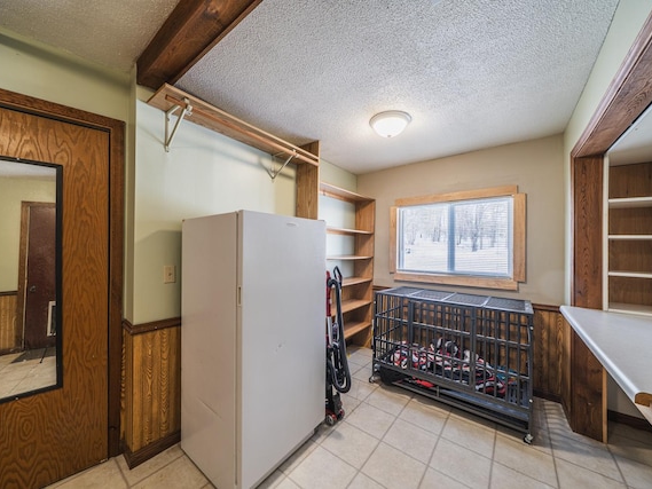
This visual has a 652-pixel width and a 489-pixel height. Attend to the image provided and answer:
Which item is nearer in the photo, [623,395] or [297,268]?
[297,268]

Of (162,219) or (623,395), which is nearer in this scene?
(162,219)

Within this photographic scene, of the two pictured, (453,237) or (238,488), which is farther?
(453,237)

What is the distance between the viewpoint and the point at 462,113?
6.90 ft

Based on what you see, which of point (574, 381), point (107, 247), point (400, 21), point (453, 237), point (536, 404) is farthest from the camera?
point (453, 237)

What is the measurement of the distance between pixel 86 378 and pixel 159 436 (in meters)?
0.61

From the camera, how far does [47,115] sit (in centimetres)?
139

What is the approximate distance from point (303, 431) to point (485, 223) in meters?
2.67

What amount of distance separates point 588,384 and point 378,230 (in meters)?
2.33

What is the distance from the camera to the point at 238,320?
134cm

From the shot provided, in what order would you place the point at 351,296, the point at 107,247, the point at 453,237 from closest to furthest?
the point at 107,247
the point at 453,237
the point at 351,296

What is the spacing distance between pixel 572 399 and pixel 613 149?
1.83 metres

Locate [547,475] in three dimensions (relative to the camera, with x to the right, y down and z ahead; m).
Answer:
(1.32, 1.39, 1.63)

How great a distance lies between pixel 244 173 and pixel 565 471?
304 cm

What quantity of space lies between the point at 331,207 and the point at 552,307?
2.40 metres

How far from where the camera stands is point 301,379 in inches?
67.7

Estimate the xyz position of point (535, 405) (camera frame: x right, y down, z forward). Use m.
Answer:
(1.84, 1.42, 2.38)

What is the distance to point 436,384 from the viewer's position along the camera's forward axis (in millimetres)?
2376

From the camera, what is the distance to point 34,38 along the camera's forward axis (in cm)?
135

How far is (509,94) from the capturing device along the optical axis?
1.84 meters

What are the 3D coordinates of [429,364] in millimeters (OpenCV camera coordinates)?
(948, 1118, 2457)

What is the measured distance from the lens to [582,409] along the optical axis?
197 centimetres

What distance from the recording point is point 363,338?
3.63m
